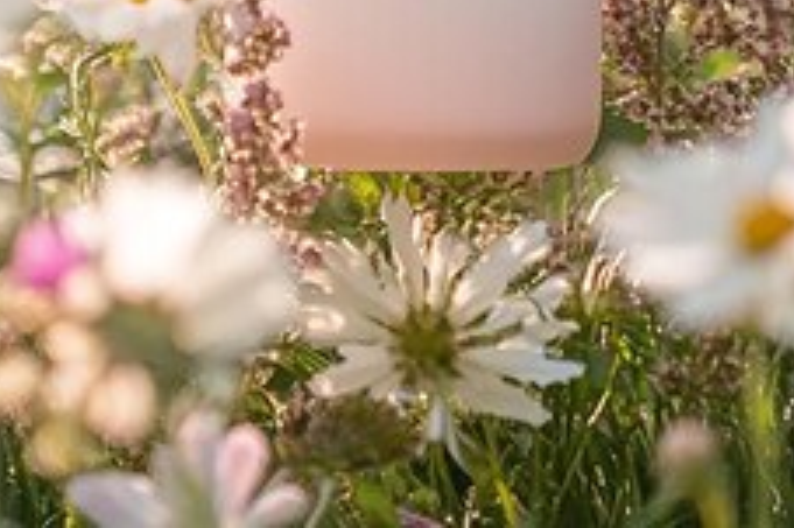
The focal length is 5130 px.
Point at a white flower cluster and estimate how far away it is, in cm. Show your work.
Position in the image: (442, 323)
Opposite edges: (309, 302), (578, 365)
Span in pixels = sqrt((578 - 309)^2 + (365 - 302)^2) = 276 px
True span ≈ 2.8 cm
Depth = focal length * true span / span in pixels = 5130 * 2.8 / 276 = 52.0 cm
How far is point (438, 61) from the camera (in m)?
0.555
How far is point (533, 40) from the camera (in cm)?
55.7
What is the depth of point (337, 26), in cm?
55.7
